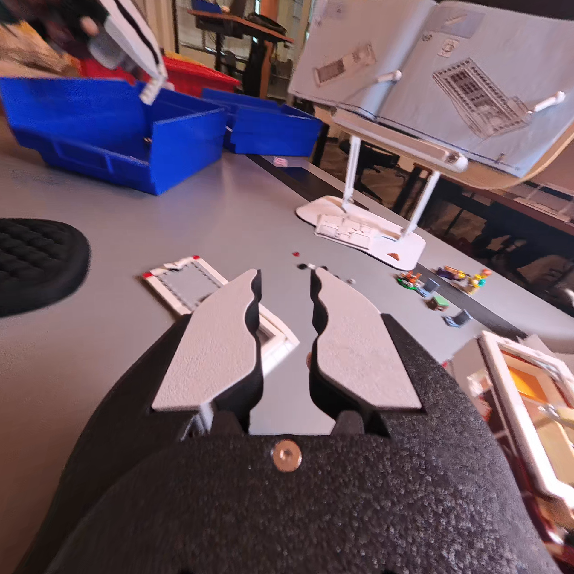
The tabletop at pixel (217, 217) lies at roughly 37 centimeters from the camera.
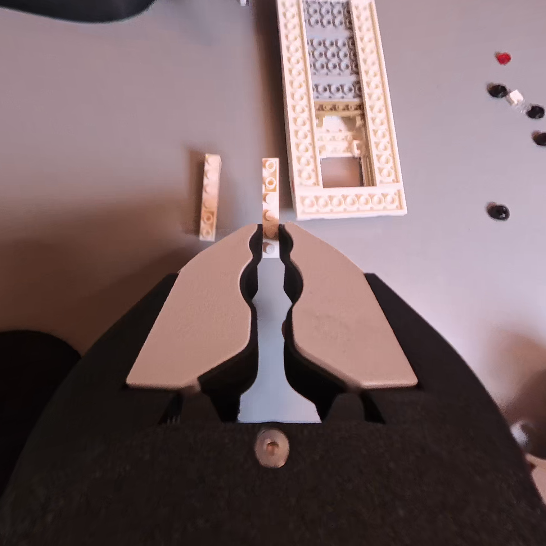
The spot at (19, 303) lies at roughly 15 centimeters from the camera.
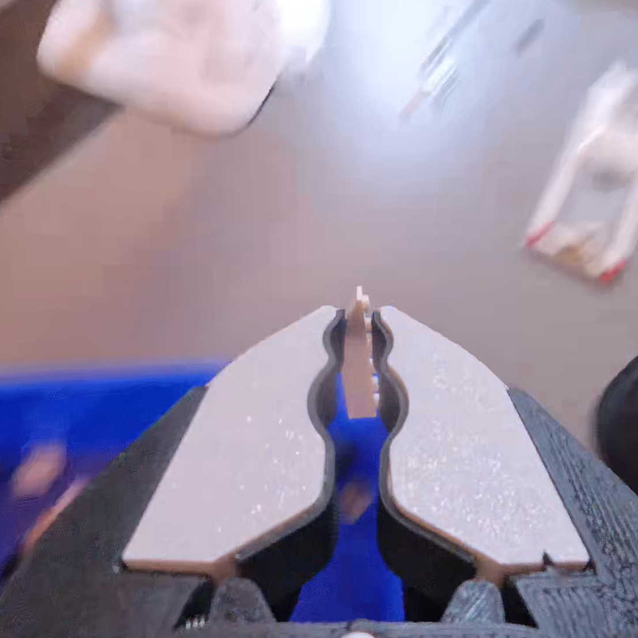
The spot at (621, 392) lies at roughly 27 centimeters from the camera.
